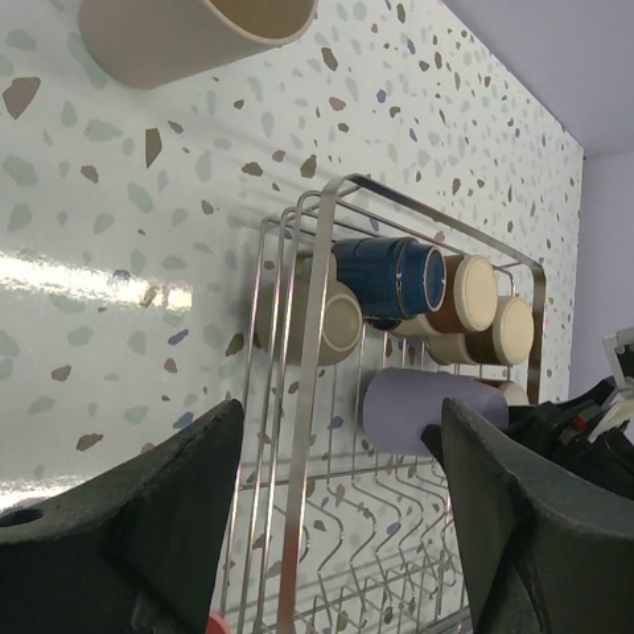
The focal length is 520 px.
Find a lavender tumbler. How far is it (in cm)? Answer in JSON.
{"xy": [403, 402], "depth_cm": 42.8}
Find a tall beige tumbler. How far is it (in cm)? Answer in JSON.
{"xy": [149, 42], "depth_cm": 26.5}
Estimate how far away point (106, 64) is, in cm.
30.2
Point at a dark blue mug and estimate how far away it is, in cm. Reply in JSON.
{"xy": [394, 276], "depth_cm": 37.3}
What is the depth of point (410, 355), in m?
0.543
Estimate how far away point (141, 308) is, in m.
0.330
